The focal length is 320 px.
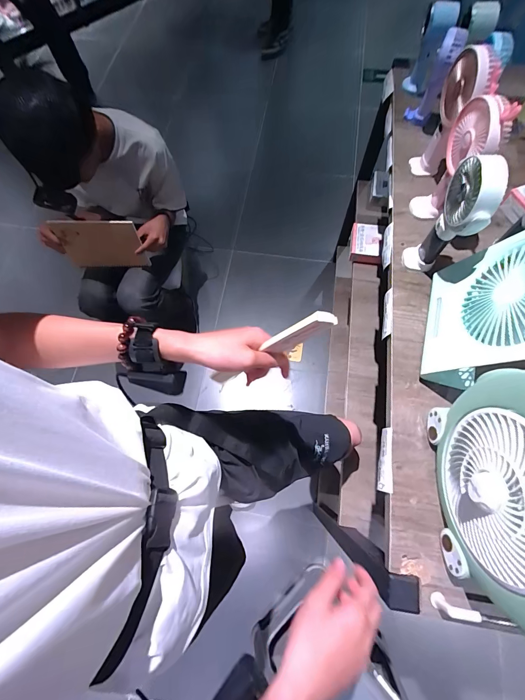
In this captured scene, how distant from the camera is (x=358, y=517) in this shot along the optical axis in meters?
0.774

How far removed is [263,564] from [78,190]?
148.3 cm

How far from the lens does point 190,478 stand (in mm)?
379

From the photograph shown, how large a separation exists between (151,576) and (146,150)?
106.8cm

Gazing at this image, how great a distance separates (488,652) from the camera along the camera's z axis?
108.2cm

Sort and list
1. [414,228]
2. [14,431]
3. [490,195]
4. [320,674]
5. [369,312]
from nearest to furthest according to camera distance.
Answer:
[14,431]
[320,674]
[490,195]
[414,228]
[369,312]

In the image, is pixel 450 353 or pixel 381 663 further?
pixel 381 663

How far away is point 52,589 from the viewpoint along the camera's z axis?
0.202 meters

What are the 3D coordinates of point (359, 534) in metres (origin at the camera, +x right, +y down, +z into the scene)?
(0.228, 0.433, 0.757)

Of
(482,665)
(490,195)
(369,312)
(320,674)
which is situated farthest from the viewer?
(482,665)

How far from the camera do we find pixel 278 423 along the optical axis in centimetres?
57.7

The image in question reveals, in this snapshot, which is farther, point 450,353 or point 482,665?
point 482,665

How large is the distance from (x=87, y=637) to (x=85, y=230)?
38.40 inches

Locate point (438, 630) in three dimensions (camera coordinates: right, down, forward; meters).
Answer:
(0.598, 0.951, 1.102)

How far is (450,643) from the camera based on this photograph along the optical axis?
3.597 ft

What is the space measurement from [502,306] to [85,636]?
56.4cm

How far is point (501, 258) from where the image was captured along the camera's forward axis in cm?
47.6

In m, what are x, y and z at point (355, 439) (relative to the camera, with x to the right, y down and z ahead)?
(0.202, 0.193, 0.694)

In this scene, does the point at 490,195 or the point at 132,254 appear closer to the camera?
the point at 490,195

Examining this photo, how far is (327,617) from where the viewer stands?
0.329 meters

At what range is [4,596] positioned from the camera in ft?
0.559

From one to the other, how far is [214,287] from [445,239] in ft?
4.075

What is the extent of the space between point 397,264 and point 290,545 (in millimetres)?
1074
